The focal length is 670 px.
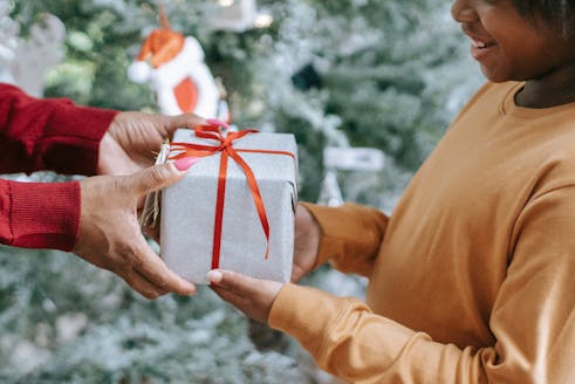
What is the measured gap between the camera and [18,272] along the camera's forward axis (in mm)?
1458

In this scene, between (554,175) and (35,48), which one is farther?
(35,48)

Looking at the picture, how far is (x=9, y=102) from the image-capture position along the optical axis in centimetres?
94

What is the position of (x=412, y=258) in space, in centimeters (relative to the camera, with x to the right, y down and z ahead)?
(15, 8, 82)

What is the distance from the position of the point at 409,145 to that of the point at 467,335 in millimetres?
922

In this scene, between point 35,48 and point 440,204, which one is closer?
point 440,204

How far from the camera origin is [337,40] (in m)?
1.59

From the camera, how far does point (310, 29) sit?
1.47 m

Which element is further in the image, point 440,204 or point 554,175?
point 440,204

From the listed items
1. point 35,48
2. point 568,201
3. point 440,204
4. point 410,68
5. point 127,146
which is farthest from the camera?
point 410,68

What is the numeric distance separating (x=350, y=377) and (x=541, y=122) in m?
0.34

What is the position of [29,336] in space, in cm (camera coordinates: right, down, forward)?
(-60, 34, 153)

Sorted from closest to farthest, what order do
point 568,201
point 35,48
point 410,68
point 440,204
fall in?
point 568,201 < point 440,204 < point 35,48 < point 410,68

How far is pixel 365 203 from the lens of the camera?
67.1 inches

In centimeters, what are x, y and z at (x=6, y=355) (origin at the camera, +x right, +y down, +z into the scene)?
(-67, 39, 156)

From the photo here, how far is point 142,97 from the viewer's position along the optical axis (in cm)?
145

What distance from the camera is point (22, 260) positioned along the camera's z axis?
1455 mm

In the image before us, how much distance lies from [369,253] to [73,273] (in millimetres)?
801

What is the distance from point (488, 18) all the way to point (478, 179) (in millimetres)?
172

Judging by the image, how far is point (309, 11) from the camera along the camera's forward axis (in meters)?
1.42

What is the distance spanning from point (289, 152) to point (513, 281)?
307 mm

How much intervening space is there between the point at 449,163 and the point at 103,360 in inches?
32.5

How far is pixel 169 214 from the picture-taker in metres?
0.79
